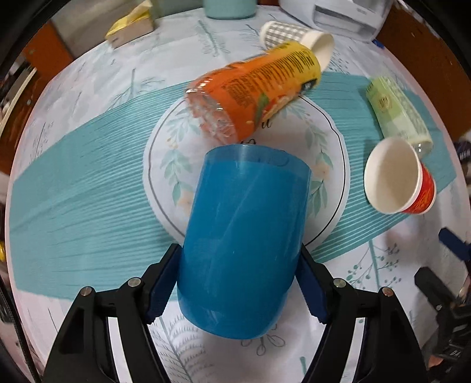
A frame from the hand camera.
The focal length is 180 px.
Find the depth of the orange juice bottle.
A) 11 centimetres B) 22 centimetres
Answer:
A
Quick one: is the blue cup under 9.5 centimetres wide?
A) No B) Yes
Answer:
B
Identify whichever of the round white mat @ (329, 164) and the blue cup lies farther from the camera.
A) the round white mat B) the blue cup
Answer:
A
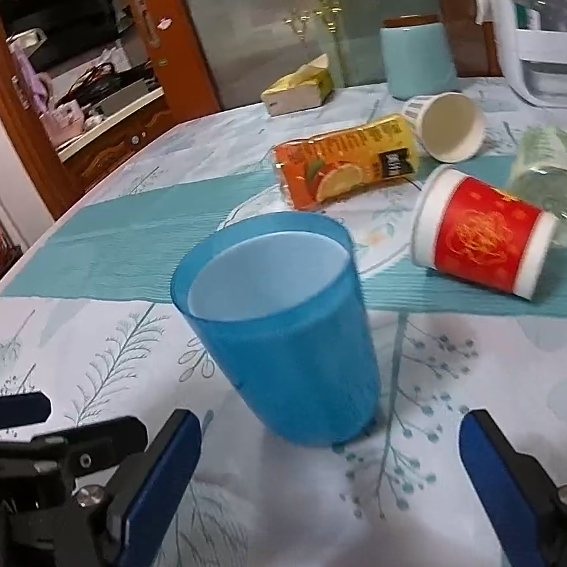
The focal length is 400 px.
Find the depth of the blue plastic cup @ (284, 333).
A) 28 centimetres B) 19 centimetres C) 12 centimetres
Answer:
C
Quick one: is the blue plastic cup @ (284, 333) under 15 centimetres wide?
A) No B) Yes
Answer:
B
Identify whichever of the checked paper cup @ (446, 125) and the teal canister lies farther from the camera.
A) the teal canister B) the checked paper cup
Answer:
A
